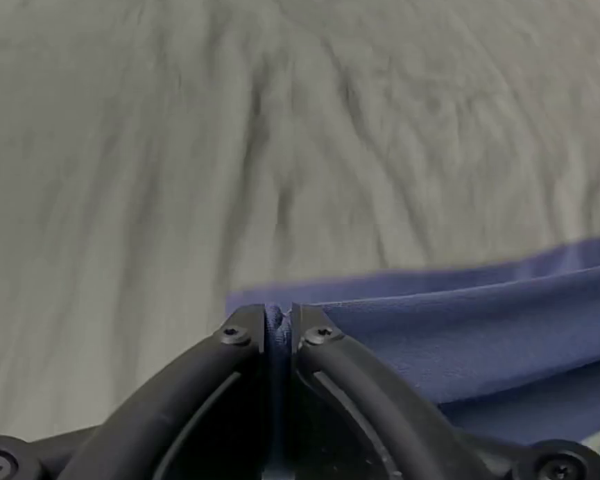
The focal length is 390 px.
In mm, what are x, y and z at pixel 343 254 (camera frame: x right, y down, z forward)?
(27, 9, 250)

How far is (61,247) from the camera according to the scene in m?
0.217

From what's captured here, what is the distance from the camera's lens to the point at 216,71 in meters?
0.315

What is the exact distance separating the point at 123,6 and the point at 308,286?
35.9cm

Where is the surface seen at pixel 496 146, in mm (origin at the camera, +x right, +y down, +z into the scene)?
(181, -76, 326)

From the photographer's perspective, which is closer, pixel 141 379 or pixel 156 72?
pixel 141 379

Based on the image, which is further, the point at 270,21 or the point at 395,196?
the point at 270,21

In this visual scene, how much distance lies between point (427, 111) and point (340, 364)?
0.306 metres

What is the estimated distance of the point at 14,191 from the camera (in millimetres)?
227

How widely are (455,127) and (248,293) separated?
0.770ft

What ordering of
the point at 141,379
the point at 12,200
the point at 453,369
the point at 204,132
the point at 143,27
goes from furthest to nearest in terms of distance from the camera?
the point at 143,27 > the point at 204,132 > the point at 12,200 > the point at 141,379 > the point at 453,369

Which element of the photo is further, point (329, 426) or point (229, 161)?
point (229, 161)

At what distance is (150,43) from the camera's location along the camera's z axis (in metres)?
0.322

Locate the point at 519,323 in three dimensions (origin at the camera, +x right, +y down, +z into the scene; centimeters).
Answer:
(9.1, 4.0, 15.1)

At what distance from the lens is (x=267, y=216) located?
0.254m

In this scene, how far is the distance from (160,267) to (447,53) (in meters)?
0.376

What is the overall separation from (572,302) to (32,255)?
291 mm

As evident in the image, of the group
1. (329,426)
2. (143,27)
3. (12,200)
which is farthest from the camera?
(143,27)

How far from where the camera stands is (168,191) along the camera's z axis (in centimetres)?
25.0

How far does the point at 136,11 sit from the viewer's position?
13.64 inches

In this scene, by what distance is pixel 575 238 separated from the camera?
28.9 cm

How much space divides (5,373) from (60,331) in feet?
0.139

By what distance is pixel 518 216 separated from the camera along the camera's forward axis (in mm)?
291
